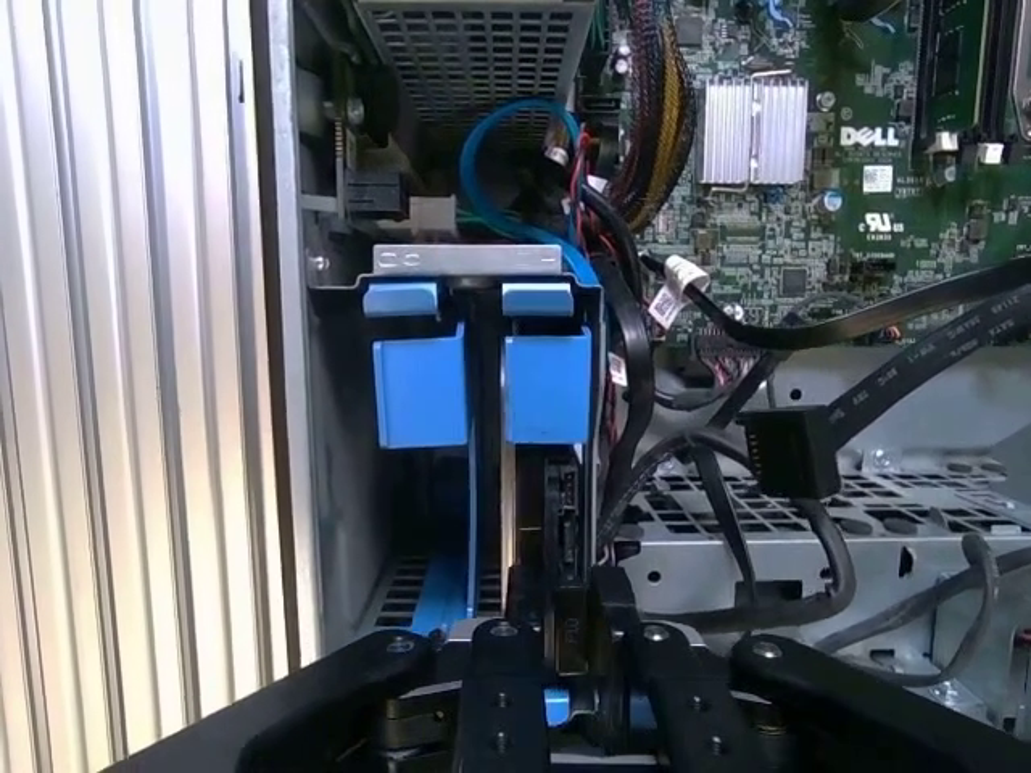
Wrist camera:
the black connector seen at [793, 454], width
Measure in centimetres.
about 1.3cm
